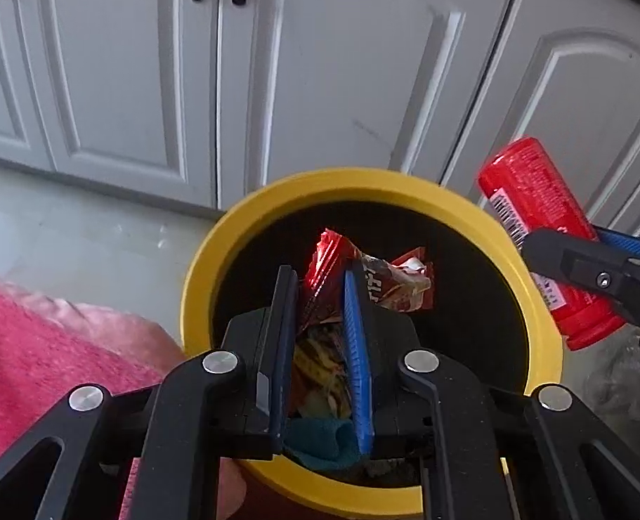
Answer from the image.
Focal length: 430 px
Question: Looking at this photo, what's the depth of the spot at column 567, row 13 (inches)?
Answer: 17.6in

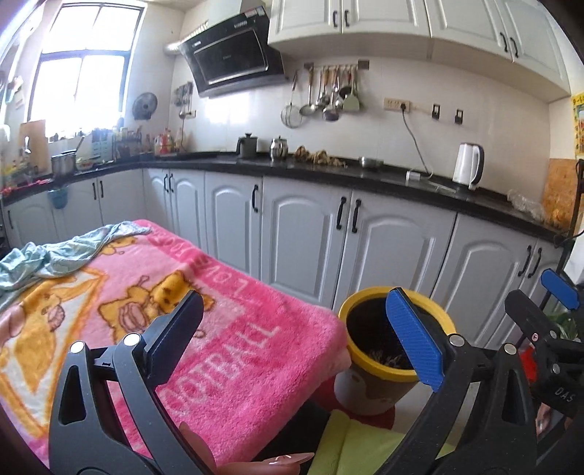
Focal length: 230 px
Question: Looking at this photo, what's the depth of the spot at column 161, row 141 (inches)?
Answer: 68.6in

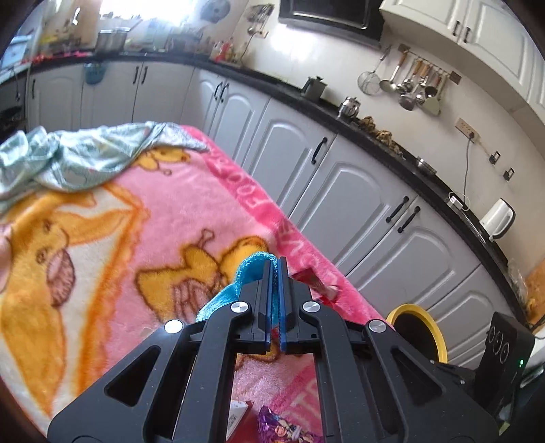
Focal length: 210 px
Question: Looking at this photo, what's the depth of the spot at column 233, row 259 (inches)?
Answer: 11.7in

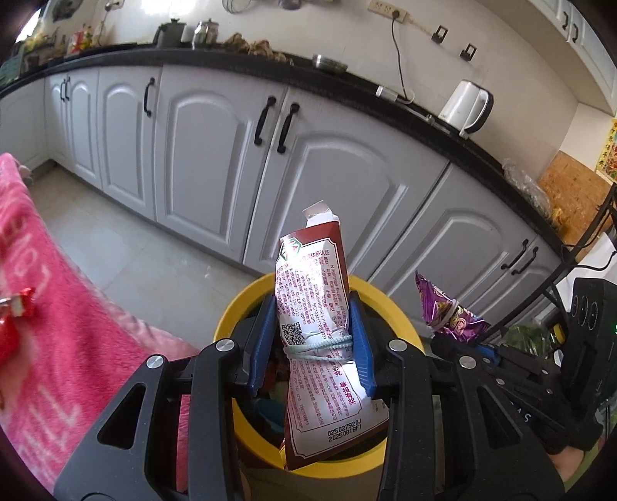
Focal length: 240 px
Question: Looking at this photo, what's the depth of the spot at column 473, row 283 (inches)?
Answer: 24.5in

